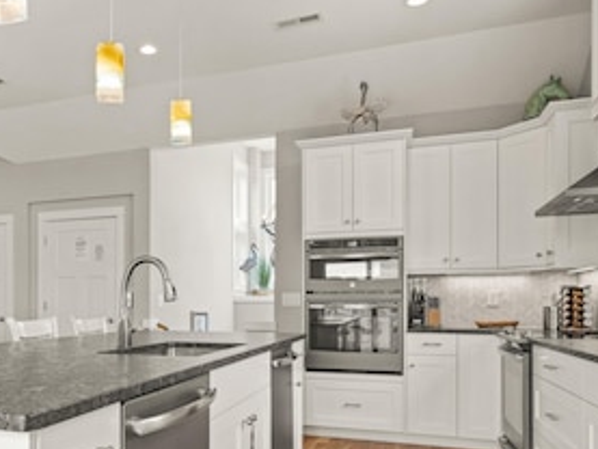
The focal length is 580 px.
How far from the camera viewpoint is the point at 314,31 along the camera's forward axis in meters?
4.35

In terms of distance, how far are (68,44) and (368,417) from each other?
357 cm

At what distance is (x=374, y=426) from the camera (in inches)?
174

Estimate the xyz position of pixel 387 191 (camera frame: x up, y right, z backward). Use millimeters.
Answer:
(217, 613, -4759)

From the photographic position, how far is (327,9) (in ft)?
13.4

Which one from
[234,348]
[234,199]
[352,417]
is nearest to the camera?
[234,348]

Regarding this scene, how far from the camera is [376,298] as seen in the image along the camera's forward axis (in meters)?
4.64

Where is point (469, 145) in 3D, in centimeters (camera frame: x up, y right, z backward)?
(53, 118, -479)

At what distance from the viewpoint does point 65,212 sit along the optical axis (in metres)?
6.03

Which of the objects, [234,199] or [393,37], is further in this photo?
[234,199]

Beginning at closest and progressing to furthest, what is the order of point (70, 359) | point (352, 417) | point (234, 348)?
1. point (70, 359)
2. point (234, 348)
3. point (352, 417)

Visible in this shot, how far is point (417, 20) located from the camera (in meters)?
4.33

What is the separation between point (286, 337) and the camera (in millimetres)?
2977

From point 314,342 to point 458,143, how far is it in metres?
1.83

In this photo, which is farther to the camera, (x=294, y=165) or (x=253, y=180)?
(x=253, y=180)

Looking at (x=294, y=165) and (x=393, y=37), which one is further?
(x=294, y=165)

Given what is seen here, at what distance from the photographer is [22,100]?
17.0 ft

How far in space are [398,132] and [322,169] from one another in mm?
603

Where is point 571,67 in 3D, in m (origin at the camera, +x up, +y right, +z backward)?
(1.05, 1.83, -4.85)

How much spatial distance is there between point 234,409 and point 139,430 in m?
0.87

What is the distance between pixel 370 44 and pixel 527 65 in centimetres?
115

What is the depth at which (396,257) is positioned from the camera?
15.3 feet

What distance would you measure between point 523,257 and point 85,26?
348cm
